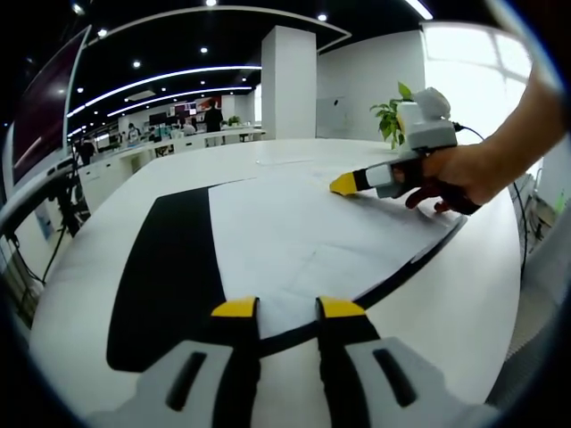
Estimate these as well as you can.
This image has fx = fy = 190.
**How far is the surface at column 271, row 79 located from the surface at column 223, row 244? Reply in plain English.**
It's about 301.5 centimeters.

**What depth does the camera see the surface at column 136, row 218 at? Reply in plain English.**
I'd say 23.1 centimeters.

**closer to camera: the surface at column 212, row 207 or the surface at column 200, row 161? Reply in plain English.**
The nearer one is the surface at column 212, row 207.

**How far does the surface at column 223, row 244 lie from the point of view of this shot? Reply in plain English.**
Around 18.0 centimeters.

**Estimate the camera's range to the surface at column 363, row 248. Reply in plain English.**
16.5 centimeters or so.

